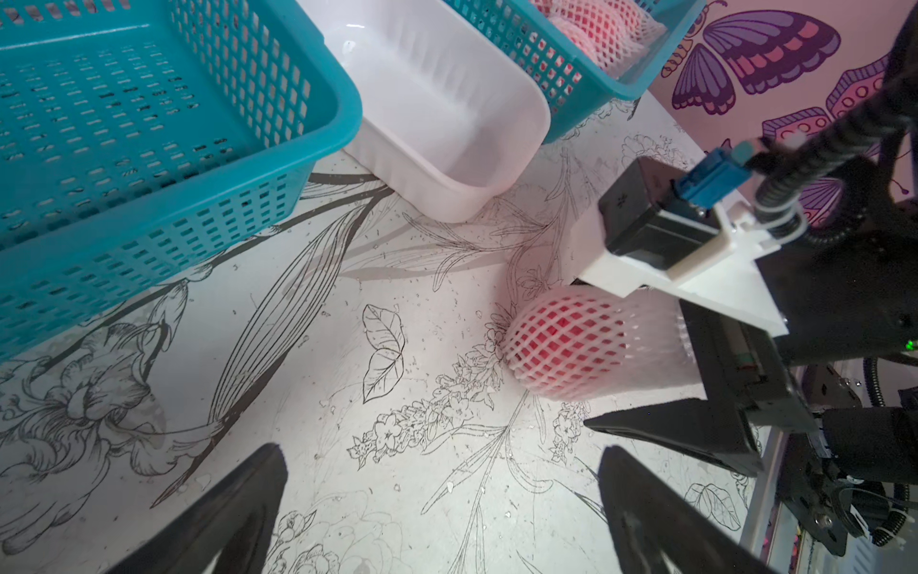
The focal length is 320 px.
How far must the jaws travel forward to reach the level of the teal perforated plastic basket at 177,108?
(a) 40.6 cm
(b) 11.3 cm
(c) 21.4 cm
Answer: (c) 21.4 cm
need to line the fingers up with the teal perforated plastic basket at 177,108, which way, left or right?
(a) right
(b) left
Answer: (b) left
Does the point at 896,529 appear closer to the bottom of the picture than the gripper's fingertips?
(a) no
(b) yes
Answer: (b) yes
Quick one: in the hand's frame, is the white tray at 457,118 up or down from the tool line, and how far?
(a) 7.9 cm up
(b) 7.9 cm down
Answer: (a) 7.9 cm up
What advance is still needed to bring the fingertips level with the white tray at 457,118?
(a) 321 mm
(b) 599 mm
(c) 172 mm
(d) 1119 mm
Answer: (a) 321 mm
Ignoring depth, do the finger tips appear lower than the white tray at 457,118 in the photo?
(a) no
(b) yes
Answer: (b) yes
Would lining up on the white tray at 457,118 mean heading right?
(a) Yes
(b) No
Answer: (a) Yes
